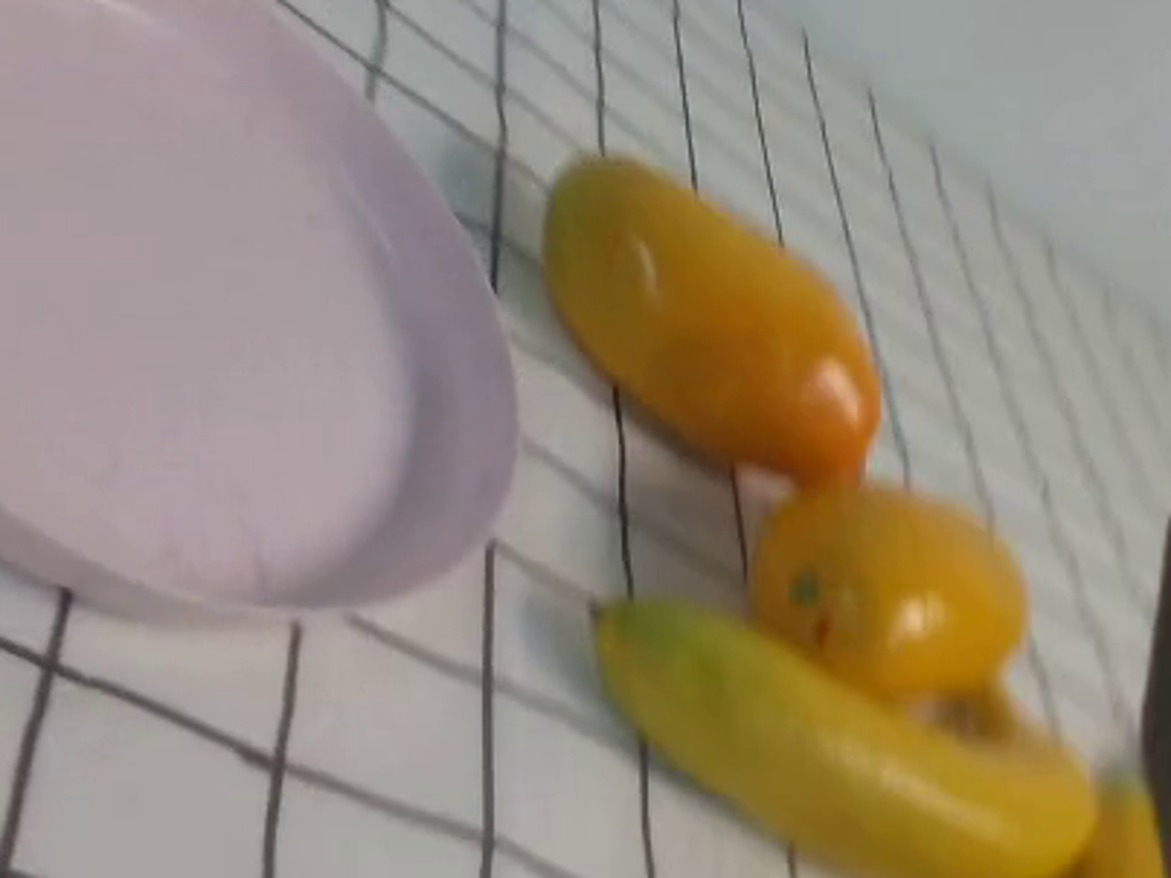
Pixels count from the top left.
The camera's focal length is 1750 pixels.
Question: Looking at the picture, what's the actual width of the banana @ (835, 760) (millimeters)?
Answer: 37 mm

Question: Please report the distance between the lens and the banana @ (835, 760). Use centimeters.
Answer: 39.2 cm

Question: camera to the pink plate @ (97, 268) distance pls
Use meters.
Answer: 0.366 m

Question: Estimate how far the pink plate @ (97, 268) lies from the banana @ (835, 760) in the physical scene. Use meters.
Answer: 0.193 m

